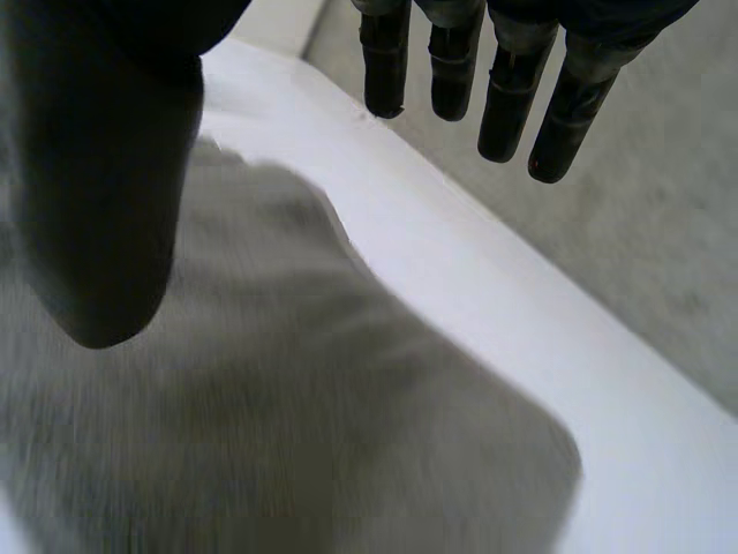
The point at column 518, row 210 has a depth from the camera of 67 cm.
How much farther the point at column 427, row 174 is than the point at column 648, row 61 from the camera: 13 cm.
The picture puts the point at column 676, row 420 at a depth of 45 cm.
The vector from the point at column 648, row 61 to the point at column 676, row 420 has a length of 42 cm.
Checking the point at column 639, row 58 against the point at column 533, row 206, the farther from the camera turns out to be the point at column 533, row 206.
